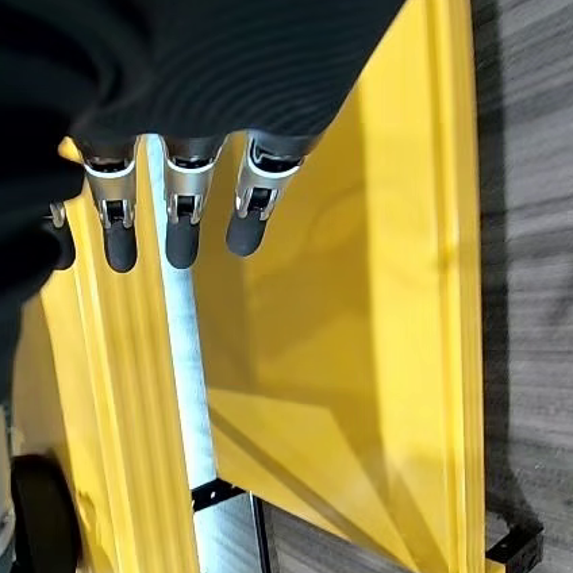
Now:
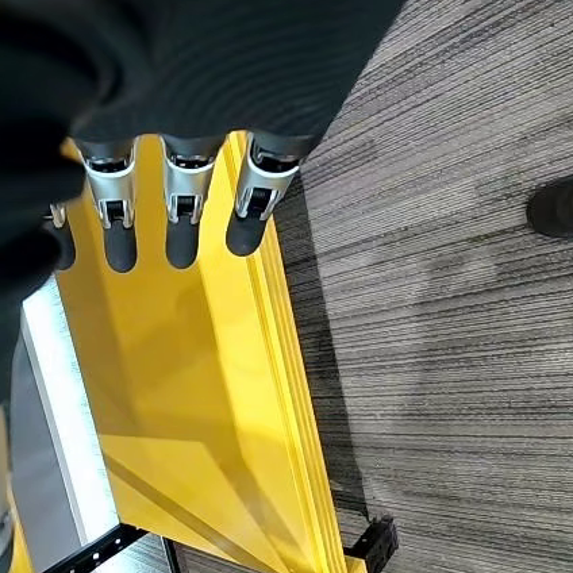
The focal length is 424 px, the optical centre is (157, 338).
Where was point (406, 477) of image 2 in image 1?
[571, 485]
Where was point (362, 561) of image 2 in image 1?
[503, 566]
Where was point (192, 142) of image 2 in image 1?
on the gripper
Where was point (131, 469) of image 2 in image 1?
[238, 427]
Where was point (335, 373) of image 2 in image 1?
[503, 355]
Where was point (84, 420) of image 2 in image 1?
[192, 374]
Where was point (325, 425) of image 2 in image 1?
hidden
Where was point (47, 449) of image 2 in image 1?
hidden
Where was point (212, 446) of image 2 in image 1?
[341, 415]
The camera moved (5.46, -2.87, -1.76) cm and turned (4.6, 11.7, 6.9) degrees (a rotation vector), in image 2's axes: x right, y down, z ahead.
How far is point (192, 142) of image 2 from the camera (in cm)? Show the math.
Match in image 1: it moves with the camera, so can't triangulate
Depth by eye ≈ 11.8 cm
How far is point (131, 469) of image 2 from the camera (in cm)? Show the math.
Match in image 1: (238, 427)
Lens distortion: small
With the camera's turn undone = (238, 427) rotated by (-4.6, -11.7, -6.9) degrees = (163, 456)
Parallax in x = 163 − 131 = 32 px
Pixels from centre = 163 − 157 = 6 px
Depth = (focal length × move right − pixels from centre × move ahead) ÷ parallax = (424 × 5.46 − 6 × (-1.76)) ÷ 32 = (2315.04 − (-10.56)) ÷ 32 = 2325.6 ÷ 32 = 72.7 cm
